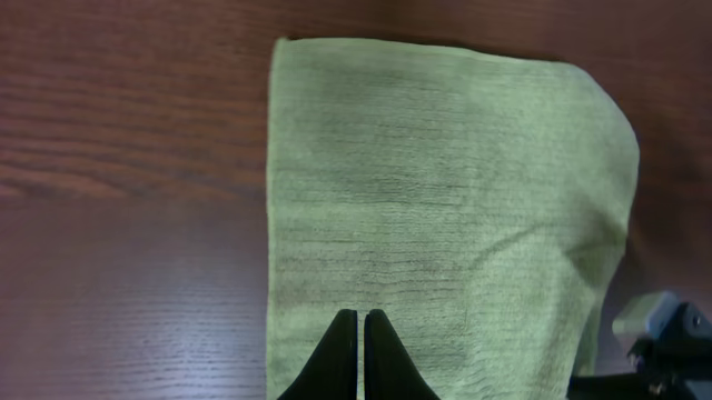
Input: How far would I have to move to get from pixel (x=602, y=117) to pixel (x=114, y=373) in a straight line in mm?
Output: Approx. 437 mm.
Input: How far would I have to move to get from pixel (x=55, y=131) to pixel (x=589, y=95) in a straight line in mm?
Output: Approx. 415 mm.
Input: How far would I have to move to get from pixel (x=682, y=132) to pixel (x=172, y=290) in a straight line in mm?
Output: Approx. 464 mm.
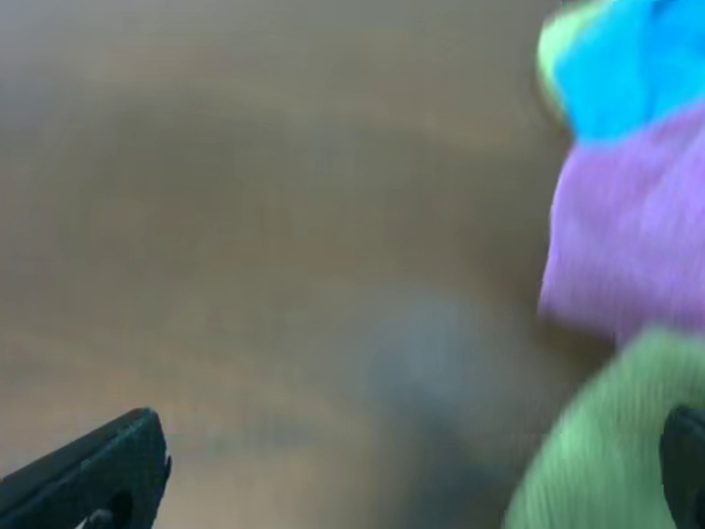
Input: How far would I have to move to get from pixel (x=65, y=185) to pixel (x=664, y=229) in a straight line in mm?
Output: Approx. 296 mm.
Input: How far would I have to move to get from pixel (x=548, y=97) to pixel (x=91, y=305) in a straight line in mm?
Output: Approx. 284 mm.
Input: How far would I have to move to get from pixel (x=378, y=180) to pixel (x=485, y=164) in a straight line in mm?
Output: Approx. 62 mm.
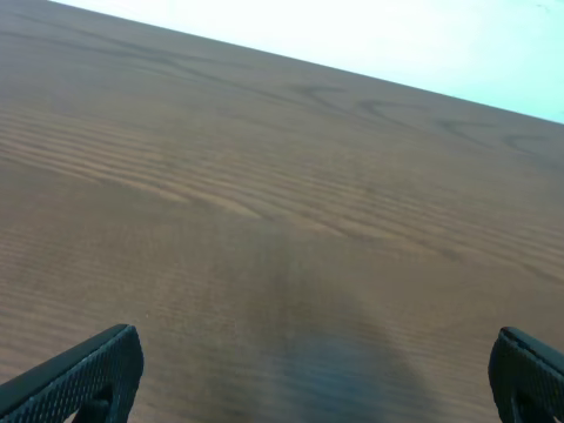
Input: How far would I have to move to get from pixel (x=56, y=287) to pixel (x=443, y=215) in a straight line in mm?
Output: Approx. 327 mm.
Input: How far would I have to move to get from pixel (x=297, y=175) to pixel (x=252, y=89) in a straight line in mm?
Output: Approx. 174 mm.
Input: How far would I have to move to get from pixel (x=215, y=228) to pixel (x=64, y=293) in a straight line in mm?
Output: Approx. 111 mm.
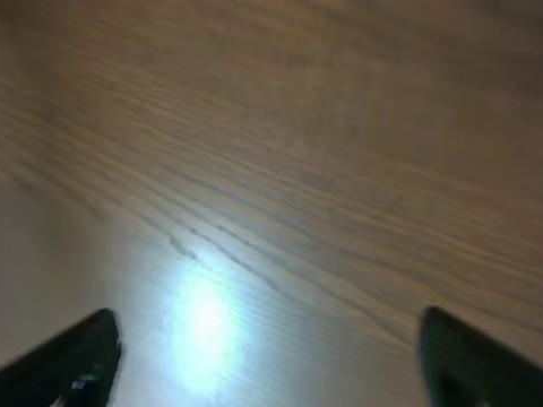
Input: How far would I have to move to get from pixel (x=46, y=197) to pixel (x=505, y=375) in a straight line in mm?
Output: Approx. 366 mm.
Input: How far would I have to move to get from pixel (x=527, y=72) to pixel (x=517, y=23) in a straight line in mm?
Output: Approx. 31 mm.
Input: How far would I have to move to get from pixel (x=31, y=94) to pixel (x=229, y=131) in a straight line in mm?
Output: Approx. 194 mm.
